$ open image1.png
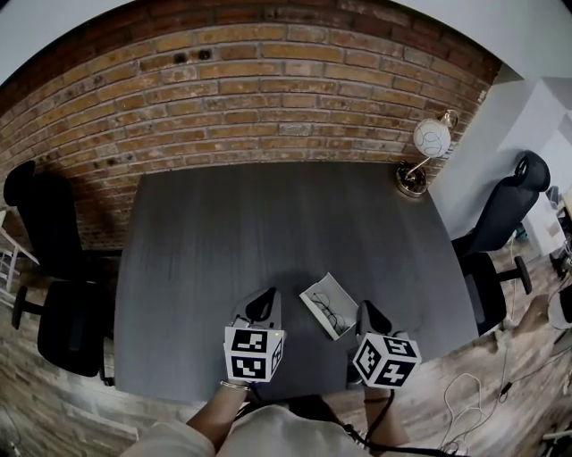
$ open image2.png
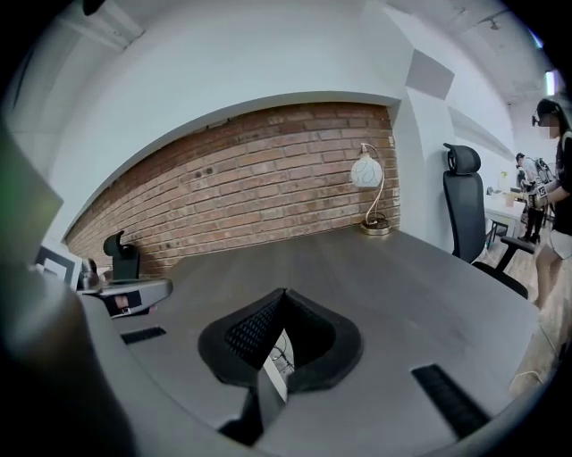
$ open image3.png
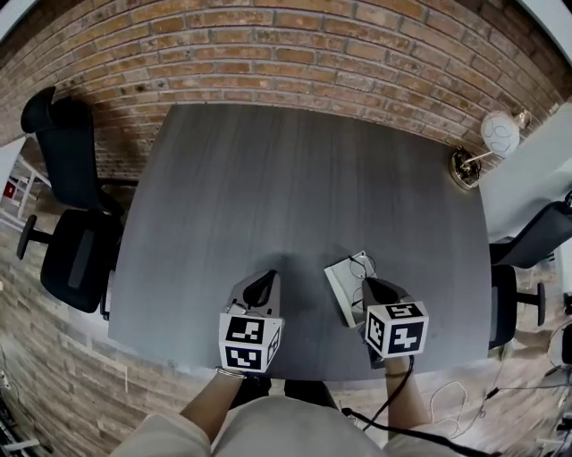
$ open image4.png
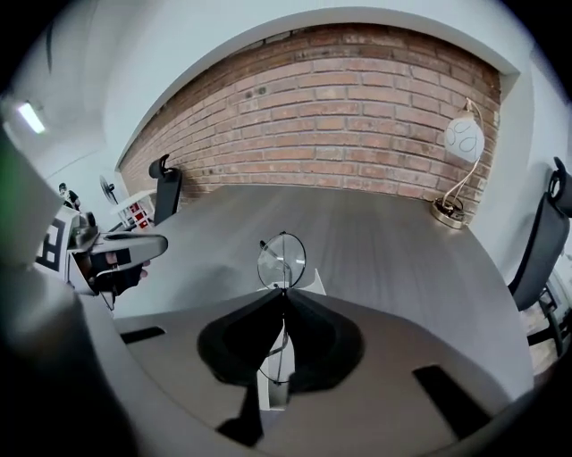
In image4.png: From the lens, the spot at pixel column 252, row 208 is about 464 mm away.
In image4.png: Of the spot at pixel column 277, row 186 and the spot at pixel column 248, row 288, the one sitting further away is the spot at pixel column 277, row 186.
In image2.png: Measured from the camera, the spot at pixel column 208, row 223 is 681 mm away.
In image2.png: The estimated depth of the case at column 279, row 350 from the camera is 186 mm.
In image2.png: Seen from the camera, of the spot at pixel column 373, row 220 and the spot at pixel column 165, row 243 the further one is the spot at pixel column 165, row 243.
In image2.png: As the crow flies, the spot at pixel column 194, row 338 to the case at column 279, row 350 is 206 mm.
